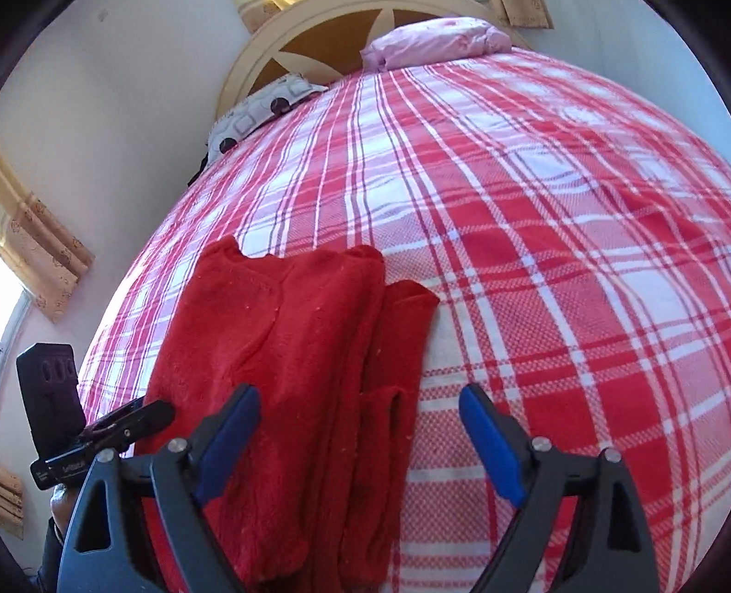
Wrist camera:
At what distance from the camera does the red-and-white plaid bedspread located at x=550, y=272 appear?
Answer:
0.152 meters
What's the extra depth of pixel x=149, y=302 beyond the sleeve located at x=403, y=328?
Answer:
0.232 meters
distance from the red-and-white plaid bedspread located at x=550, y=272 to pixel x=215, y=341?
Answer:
0.231 meters
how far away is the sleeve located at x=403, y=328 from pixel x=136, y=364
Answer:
0.384 meters
